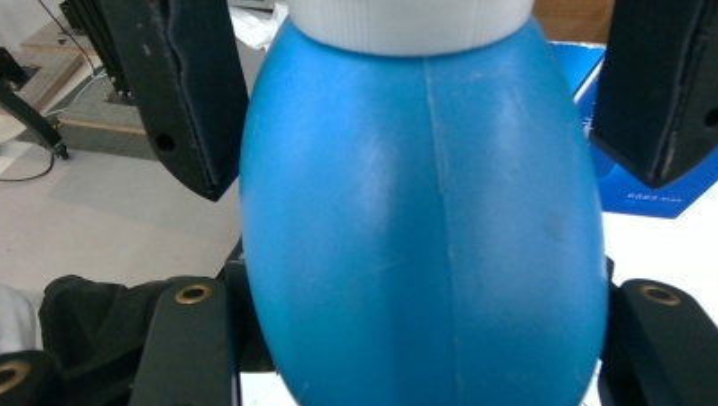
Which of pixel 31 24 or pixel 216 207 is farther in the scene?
pixel 31 24

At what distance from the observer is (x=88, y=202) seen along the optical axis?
121.2 cm

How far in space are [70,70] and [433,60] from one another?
2028mm

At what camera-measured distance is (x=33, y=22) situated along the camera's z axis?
72.95 inches

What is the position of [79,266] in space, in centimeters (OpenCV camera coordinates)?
(-77.3, 17.7, 108.5)

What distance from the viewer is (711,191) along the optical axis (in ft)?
1.26

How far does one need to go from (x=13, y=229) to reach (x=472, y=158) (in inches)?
59.47

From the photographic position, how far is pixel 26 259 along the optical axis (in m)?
1.09

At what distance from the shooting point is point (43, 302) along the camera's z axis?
0.39m

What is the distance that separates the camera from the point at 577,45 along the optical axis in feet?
0.86

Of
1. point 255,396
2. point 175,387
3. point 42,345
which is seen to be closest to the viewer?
point 175,387

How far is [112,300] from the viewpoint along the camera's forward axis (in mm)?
394

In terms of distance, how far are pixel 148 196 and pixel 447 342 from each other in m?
1.35

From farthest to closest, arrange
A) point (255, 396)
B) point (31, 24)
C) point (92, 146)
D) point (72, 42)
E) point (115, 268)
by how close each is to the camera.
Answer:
point (31, 24)
point (72, 42)
point (92, 146)
point (115, 268)
point (255, 396)

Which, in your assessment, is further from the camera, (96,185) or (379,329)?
(96,185)

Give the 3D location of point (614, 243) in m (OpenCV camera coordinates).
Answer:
(0.231, 0.036, 0.347)

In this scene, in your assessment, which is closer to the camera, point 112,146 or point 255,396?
point 255,396

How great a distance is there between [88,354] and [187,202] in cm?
90.8

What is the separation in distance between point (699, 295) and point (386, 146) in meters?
0.39

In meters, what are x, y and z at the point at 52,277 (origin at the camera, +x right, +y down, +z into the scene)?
(-0.831, 0.202, 1.064)

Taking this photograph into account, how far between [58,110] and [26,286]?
28.68 inches

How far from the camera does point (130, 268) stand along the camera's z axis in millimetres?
1081

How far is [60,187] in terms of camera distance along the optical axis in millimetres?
1247
